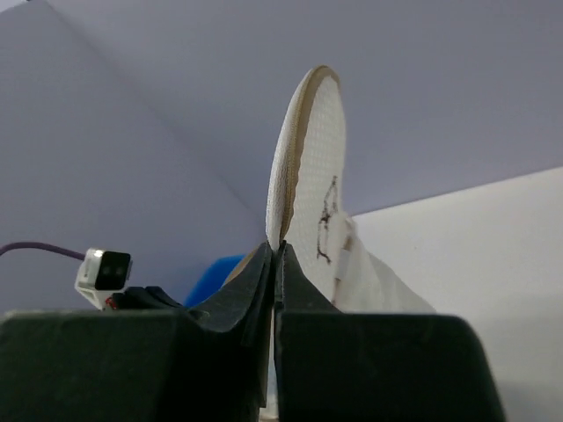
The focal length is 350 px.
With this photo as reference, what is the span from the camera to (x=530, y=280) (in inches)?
18.56

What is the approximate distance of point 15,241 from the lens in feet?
2.222

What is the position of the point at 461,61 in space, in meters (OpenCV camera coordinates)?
(0.277, -0.238, 0.549)

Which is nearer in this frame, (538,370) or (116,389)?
(116,389)

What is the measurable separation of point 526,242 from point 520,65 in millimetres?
269

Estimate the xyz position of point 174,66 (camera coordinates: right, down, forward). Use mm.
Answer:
(-263, -329, 791)

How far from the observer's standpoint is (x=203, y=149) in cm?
96.9

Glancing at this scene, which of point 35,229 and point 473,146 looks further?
point 35,229

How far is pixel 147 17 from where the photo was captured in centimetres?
72.2

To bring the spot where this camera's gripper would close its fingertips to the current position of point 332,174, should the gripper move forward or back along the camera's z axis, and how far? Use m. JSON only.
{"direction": "forward", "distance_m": 0.035}

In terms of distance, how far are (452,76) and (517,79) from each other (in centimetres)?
9.5

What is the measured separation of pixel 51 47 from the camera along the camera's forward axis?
0.809 metres

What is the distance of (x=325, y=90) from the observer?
16.4cm

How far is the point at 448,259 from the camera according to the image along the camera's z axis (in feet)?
1.927

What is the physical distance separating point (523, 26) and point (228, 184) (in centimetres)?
78.1

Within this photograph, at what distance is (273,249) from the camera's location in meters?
0.133

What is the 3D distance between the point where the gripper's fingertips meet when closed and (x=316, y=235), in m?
0.031

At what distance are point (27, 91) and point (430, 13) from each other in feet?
2.710

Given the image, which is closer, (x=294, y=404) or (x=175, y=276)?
(x=294, y=404)

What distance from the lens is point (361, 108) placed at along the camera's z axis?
0.681 meters

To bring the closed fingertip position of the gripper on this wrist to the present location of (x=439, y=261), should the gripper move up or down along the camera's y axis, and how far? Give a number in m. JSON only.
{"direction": "down", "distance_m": 0.072}

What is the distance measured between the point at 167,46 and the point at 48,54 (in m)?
0.298

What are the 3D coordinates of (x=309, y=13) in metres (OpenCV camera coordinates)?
(0.035, -0.335, 0.587)

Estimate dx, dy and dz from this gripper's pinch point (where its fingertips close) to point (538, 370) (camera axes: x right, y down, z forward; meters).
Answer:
(0.293, 0.167, 0.243)

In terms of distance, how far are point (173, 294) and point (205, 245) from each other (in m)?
0.162

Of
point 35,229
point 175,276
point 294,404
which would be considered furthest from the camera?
point 175,276

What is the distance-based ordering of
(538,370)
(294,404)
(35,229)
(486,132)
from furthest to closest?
(35,229) → (486,132) → (538,370) → (294,404)
